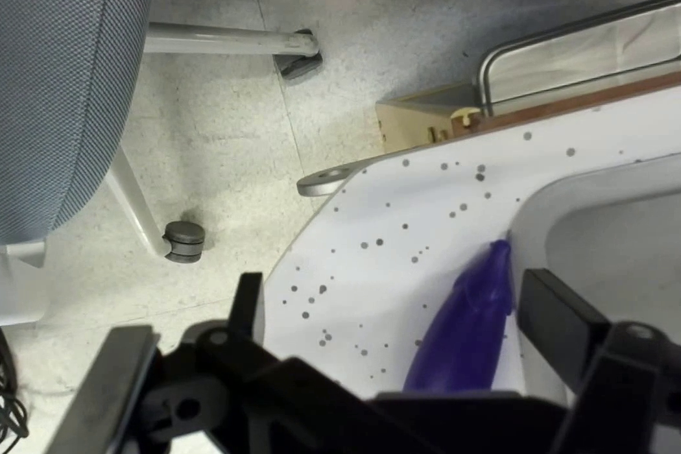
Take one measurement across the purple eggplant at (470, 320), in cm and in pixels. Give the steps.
Actual size: about 2.5 cm
Endpoints: (440, 309), (503, 333)
Size in the image = sqrt((503 - 440)^2 + (333 - 309)^2) = 67 px
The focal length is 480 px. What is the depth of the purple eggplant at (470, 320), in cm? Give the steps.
Depth = focal length * actual size / size in the image = 480 * 2.5 / 67 = 17.9 cm
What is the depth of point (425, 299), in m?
0.210
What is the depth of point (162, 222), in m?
0.850
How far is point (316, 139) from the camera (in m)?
0.780
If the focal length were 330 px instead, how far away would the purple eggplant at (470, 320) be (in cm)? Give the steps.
Depth = focal length * actual size / size in the image = 330 * 2.5 / 67 = 12.3 cm
